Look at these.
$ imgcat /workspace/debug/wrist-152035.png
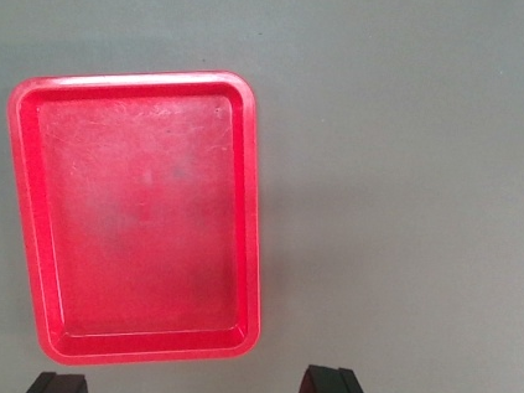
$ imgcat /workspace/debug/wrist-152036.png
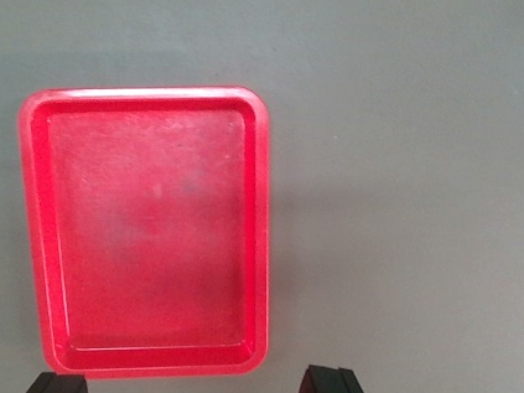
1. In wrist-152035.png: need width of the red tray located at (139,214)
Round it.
Looks like 10in.
